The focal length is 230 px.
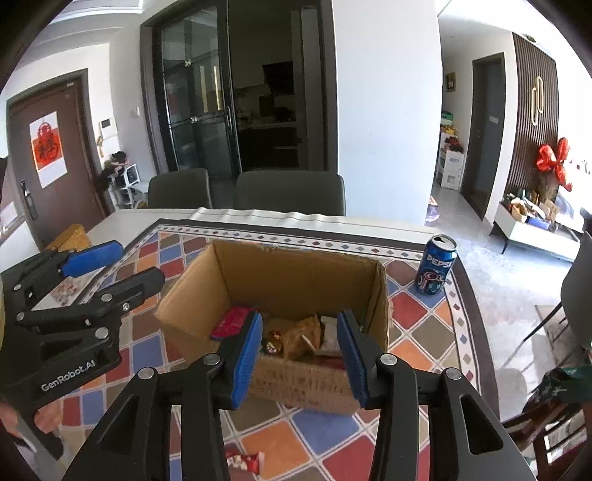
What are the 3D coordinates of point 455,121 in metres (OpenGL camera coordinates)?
(2.475, 2.112, -2.516)

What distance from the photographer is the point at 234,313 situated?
1.132 ft

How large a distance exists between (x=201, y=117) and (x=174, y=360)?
1727mm

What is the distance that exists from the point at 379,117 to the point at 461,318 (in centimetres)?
113.1

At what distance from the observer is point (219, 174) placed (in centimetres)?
167.6

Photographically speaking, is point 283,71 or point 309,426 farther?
point 283,71

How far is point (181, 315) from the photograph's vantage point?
244 mm

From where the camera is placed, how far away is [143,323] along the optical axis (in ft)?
1.20

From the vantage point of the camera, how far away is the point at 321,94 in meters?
1.13

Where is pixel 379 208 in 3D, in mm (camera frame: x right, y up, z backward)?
(512, 293, -1373)

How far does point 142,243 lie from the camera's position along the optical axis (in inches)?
24.05

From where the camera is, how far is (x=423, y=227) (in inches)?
23.62

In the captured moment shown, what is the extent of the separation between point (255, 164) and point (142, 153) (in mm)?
2033

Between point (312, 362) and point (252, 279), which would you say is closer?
point (312, 362)

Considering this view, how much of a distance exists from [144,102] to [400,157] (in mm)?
2018

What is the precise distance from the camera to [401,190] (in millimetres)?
1263

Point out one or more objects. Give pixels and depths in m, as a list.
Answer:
- patterned tablecloth (407,315): 0.363 m
- Pepsi can (437,266): 0.348 m
- crumpled tan wrapper (305,333): 0.304 m
- cardboard box (296,281): 0.304 m

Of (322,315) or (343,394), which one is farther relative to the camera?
(322,315)
